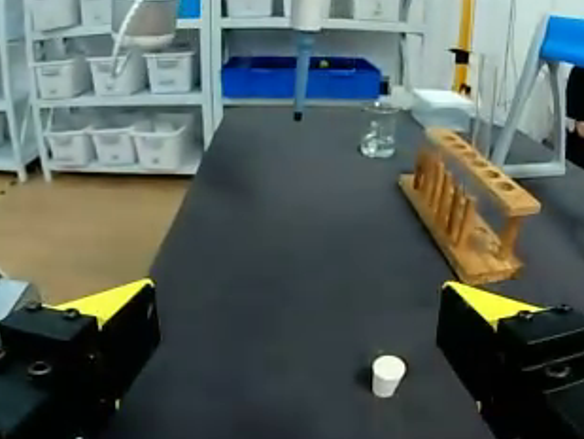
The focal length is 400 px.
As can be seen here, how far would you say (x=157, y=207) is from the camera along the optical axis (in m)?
2.06

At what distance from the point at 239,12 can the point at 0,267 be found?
1.77 metres

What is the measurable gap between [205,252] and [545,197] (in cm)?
48.5

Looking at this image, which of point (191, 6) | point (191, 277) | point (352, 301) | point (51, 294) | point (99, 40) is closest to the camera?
point (352, 301)

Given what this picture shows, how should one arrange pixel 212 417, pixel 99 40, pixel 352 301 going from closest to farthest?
1. pixel 212 417
2. pixel 352 301
3. pixel 99 40

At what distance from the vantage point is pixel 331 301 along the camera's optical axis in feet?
1.15

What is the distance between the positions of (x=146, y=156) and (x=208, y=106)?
1.562 feet

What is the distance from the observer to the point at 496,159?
0.57 m

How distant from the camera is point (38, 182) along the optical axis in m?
2.27

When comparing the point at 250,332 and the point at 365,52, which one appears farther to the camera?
the point at 365,52

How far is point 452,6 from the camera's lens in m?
2.24

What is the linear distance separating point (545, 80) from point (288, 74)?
2.03 meters

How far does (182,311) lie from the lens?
0.34 meters

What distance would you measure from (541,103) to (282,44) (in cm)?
202.1

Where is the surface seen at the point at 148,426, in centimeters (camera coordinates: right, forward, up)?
(-9.5, 23.1, -14.3)

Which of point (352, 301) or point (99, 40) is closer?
point (352, 301)

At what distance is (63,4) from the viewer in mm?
1706

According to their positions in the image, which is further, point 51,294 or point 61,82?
point 61,82

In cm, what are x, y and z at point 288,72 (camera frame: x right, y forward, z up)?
(-2.1, 193.2, 74.1)

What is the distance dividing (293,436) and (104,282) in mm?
1480

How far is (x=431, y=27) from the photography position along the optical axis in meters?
2.32

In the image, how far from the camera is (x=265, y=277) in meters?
0.38

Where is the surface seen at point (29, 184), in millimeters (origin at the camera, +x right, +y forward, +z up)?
(-1736, 2228, 155)
